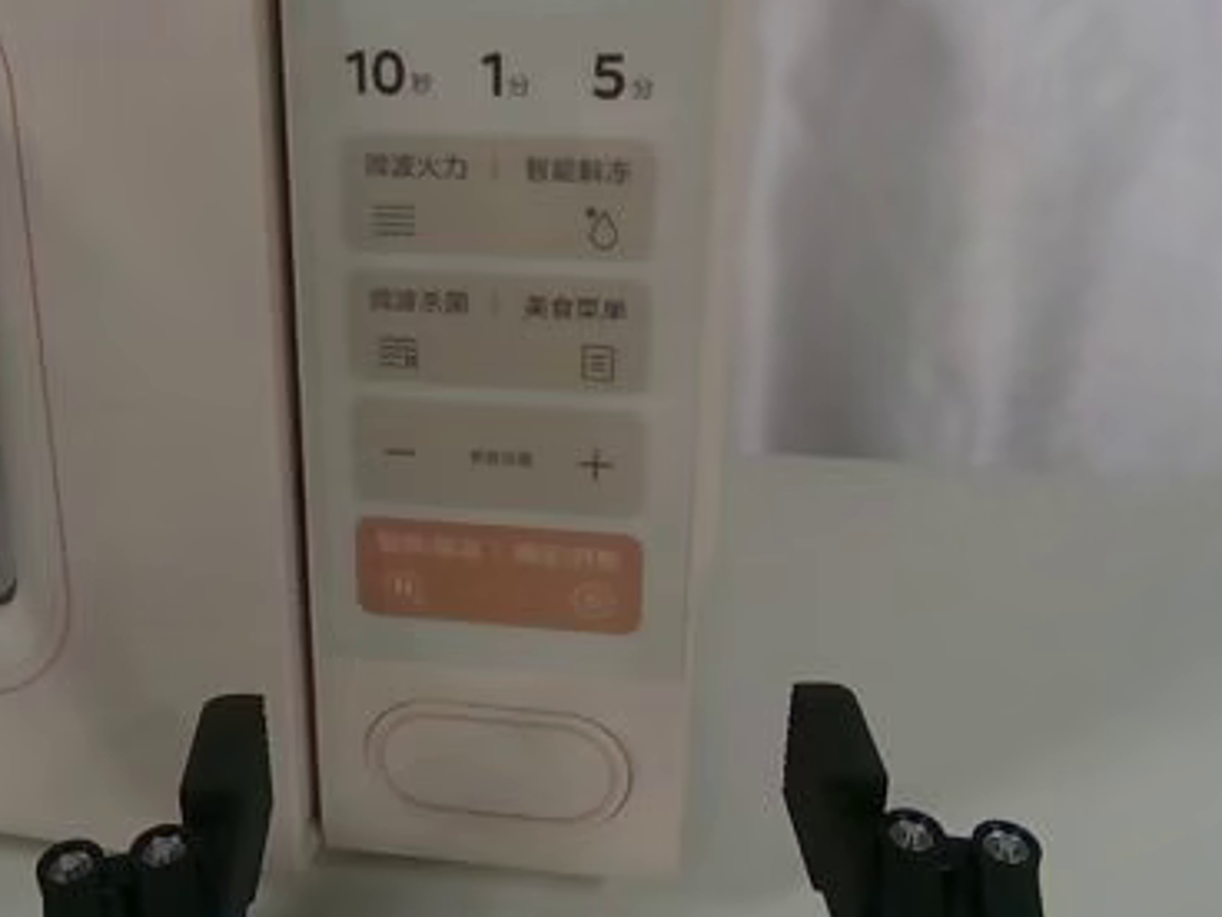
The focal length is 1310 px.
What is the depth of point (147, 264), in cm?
26.0
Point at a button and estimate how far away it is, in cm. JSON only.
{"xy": [486, 765], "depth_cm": 28.3}
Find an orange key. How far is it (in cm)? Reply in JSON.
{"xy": [499, 579], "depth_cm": 26.7}
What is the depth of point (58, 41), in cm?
24.8
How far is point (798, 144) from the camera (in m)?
0.565
